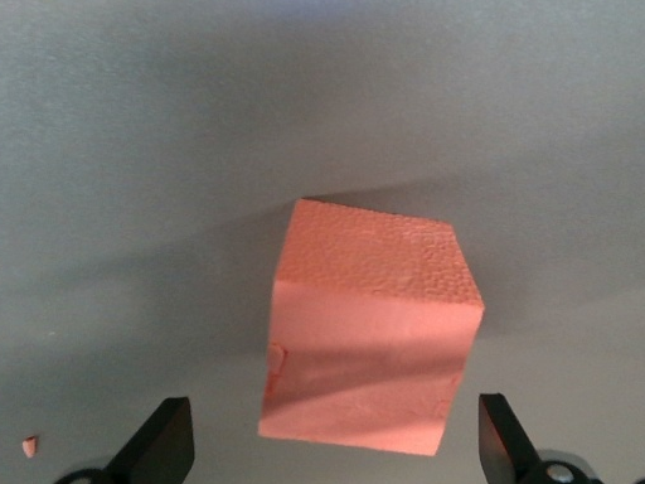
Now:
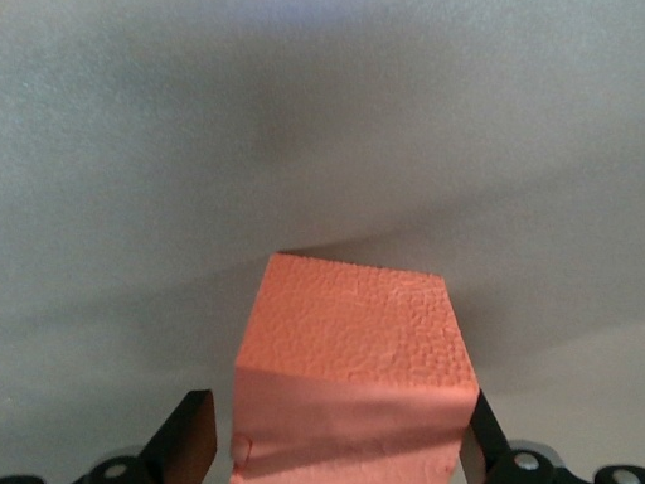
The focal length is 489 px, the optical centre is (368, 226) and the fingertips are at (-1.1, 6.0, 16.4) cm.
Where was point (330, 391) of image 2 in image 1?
[356, 304]
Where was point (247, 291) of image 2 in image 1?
[274, 233]
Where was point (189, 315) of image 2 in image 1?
[218, 256]
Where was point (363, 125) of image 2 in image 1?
[377, 93]
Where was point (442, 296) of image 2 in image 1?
[451, 238]
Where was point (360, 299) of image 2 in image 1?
[378, 237]
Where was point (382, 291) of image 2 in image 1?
[397, 232]
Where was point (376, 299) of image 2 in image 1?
[392, 238]
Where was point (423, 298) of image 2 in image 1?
[434, 238]
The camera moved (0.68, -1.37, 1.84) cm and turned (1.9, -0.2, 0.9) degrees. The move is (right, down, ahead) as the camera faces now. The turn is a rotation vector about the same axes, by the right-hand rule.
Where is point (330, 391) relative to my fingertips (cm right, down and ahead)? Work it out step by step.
Match in image 1: (356, 304)
Lens distortion: small
Corrected for the turn = (356, 304) rotated by (-1.9, 0.2, -0.9) degrees = (359, 321)
Shift in y = 321 - 391 = -70 px
Pixels from centre = 321 - 226 = 95 px
Depth = (focal length * move down - pixels from centre * move ahead) / shift = (489 * (-1.37) - 95 * 1.84) / (-70) = (-669.93 - 174.8) / (-70) = -844.73 / (-70) = 12.1 cm
Right of the camera = (x - centre x) * depth / focal length = (330 - 368) * 12.1 / 489 = -0.9 cm
Down from the camera = (y - centre y) * depth / focal length = (391 - 226) * 12.1 / 489 = 4.1 cm
From the fingertips = (right, down, depth) - fingertips = (-0.9, 4.1, 12.1) - (-1.1, 6.0, 16.4) = (0.2, -1.9, -4.3) cm
Is that point where the fingertips would close? no
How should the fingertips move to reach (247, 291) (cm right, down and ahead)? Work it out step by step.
Match in image 1: (274, 233)
Lens distortion: small
Corrected for the turn = (274, 233) rotated by (-1.9, 0.2, -0.9) degrees = (276, 251)
Shift in y = 251 - 291 = -40 px
Pixels from centre = 251 - 226 = 25 px
Depth = (focal length * move down - pixels from centre * move ahead) / shift = (489 * (-1.37) - 25 * 1.84) / (-40) = (-669.93 - 46) / (-40) = -715.93 / (-40) = 17.9 cm
Right of the camera = (x - centre x) * depth / focal length = (247 - 368) * 17.9 / 489 = -4.4 cm
Down from the camera = (y - centre y) * depth / focal length = (291 - 226) * 17.9 / 489 = 2.4 cm
From the fingertips = (right, down, depth) - fingertips = (-4.4, 2.4, 17.9) - (-1.1, 6.0, 16.4) = (-3.3, -3.6, 1.5) cm
Is that point where the fingertips would close? no
